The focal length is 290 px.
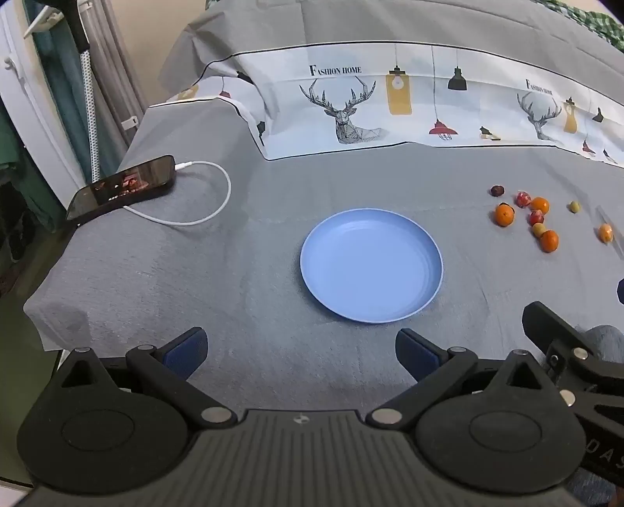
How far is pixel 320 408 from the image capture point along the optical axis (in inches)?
11.85

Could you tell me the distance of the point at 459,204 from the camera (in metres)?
0.477

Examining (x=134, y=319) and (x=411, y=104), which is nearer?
(x=134, y=319)

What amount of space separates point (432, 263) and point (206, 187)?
334 millimetres

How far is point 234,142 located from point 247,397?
409 millimetres

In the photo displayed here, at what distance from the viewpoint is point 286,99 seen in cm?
62.3

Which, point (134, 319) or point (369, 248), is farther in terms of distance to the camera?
point (369, 248)

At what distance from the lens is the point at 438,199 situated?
491mm

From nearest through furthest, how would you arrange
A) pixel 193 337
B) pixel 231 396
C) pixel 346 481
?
pixel 346 481 → pixel 193 337 → pixel 231 396

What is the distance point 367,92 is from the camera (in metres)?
0.634

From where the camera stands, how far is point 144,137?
1.455 feet

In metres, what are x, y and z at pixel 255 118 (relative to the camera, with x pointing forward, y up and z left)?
(0.590, 0.318, 0.110)

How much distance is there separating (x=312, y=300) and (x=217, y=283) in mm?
128

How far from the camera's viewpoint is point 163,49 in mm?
703

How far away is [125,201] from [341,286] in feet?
1.004

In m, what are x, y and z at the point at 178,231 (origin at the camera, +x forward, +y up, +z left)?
(0.315, 0.033, 0.147)

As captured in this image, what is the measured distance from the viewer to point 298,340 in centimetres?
35.3

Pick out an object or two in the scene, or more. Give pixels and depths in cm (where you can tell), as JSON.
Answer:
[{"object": "empty blue plate", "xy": [371, 265], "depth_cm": 41.2}, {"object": "phone", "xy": [123, 187], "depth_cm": 31.3}, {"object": "white charging cable", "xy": [229, 187]}]
